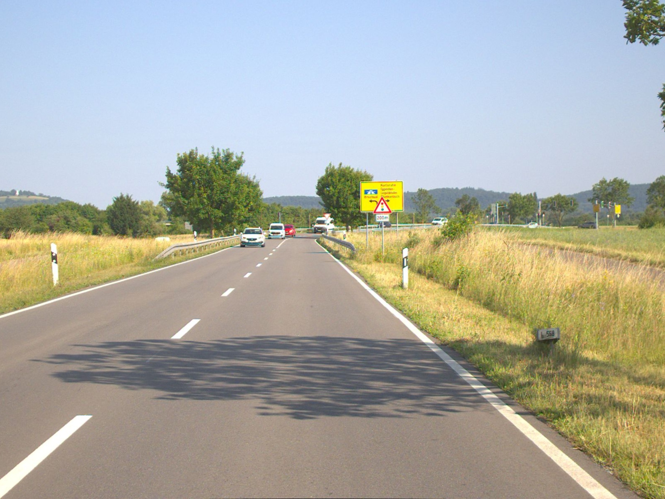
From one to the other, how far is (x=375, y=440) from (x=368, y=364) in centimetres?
567

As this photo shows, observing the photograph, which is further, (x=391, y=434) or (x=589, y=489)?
(x=391, y=434)

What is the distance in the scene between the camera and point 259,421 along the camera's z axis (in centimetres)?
1138

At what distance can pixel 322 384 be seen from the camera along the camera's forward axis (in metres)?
13.9

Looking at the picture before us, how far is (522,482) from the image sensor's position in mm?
8804

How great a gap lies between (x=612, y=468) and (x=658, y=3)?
3.64 meters

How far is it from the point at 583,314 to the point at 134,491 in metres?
15.1

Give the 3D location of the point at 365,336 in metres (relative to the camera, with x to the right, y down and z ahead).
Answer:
(0.47, 1.21, 19.88)

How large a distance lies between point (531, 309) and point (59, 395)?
1481cm

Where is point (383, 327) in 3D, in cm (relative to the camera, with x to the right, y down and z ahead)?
(78, 118, 2168)

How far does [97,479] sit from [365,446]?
7.12ft

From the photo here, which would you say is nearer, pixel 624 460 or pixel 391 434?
pixel 624 460

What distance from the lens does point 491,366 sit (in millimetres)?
15425

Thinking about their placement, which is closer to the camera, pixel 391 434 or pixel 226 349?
pixel 391 434

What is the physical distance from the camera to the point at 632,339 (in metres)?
19.4

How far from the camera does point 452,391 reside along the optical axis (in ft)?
43.9

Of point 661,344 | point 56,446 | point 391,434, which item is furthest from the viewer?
point 661,344

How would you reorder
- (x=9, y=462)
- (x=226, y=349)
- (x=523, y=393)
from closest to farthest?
(x=9, y=462) → (x=523, y=393) → (x=226, y=349)

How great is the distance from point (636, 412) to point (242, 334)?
9.24m

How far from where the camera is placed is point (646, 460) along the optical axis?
9.22m

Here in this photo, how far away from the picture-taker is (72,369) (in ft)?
49.8

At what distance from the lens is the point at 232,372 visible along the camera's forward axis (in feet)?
49.2

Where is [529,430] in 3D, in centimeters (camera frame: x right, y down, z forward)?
(150, 137, 1085)
